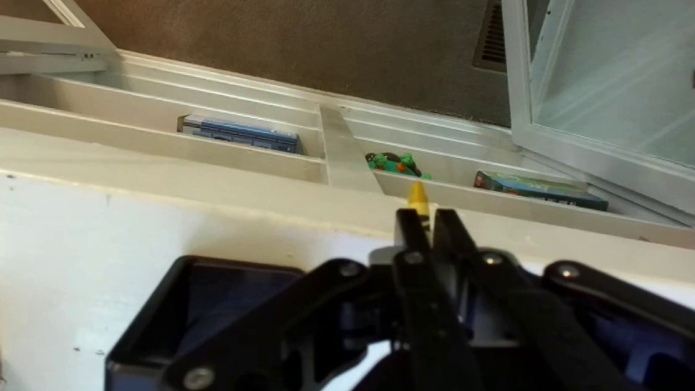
Of point (664, 193) and point (289, 10), the one with the larger depth is point (289, 10).
The camera is separated from point (476, 133) by 1.204 meters.
Going straight from point (644, 32) to point (513, 250) covers 0.838 meters.
A string stretched from point (664, 193) to point (229, 87) would measure 0.913 meters.
The camera is separated from point (644, 32) by 0.823 meters.
The range from the camera to point (513, 250) is 0.197 meters.
